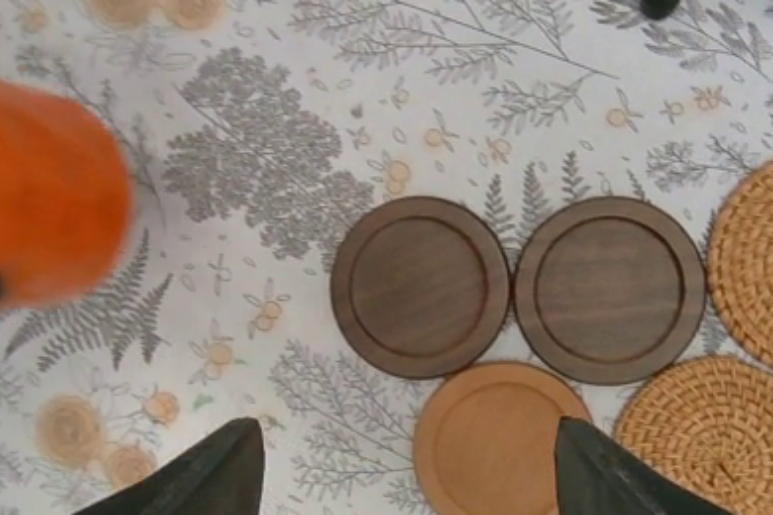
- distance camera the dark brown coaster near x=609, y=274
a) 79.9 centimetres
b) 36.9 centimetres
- b) 36.9 centimetres
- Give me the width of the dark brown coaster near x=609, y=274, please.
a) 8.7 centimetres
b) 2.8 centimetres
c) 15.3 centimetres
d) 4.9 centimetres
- a) 8.7 centimetres
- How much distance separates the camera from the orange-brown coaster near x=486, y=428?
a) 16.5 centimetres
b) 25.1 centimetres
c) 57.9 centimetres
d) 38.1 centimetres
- d) 38.1 centimetres
